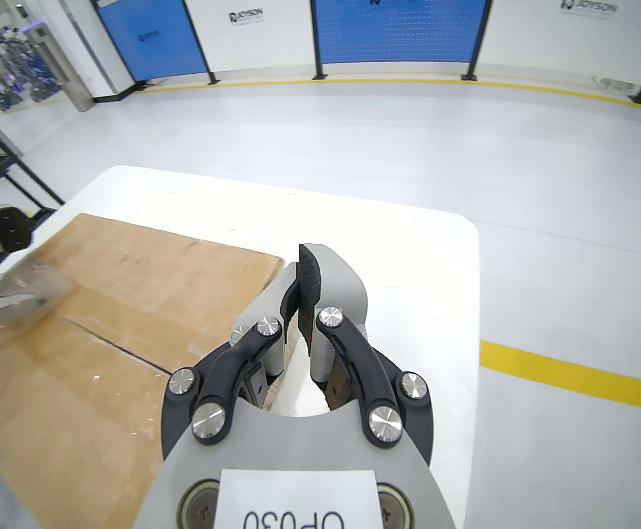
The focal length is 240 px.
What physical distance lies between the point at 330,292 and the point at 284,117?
232.5 centimetres

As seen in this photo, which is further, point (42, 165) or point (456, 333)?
point (42, 165)

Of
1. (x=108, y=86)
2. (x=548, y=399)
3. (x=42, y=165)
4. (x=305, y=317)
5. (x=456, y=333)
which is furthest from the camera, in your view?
(x=108, y=86)

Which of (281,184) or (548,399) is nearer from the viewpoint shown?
(548,399)

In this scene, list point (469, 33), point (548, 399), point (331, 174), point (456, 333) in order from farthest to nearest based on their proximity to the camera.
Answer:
point (469, 33) > point (331, 174) > point (548, 399) > point (456, 333)

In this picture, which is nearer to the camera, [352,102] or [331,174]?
[331,174]

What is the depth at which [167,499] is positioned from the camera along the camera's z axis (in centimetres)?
4.7

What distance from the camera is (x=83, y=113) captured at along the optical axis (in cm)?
302.2

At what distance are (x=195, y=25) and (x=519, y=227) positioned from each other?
3.50 meters

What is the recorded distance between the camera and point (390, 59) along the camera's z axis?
2108 mm

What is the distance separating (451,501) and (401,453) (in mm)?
275

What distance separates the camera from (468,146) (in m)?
1.46

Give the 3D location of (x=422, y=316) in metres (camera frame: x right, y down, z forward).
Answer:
(0.167, 0.075, 0.325)

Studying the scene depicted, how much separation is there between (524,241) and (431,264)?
104.4 centimetres

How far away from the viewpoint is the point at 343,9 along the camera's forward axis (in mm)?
1911

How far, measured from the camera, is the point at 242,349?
0.259 feet

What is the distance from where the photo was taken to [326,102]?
82.06 inches

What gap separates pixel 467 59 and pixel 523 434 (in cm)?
277.0

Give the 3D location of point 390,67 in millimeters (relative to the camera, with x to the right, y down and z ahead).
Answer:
(873, -1905, 2173)

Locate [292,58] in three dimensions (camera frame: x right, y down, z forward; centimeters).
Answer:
(-8.8, -213.6, 237.5)

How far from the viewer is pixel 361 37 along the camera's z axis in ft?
6.71

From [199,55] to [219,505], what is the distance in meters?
3.77

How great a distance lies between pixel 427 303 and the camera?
335 mm
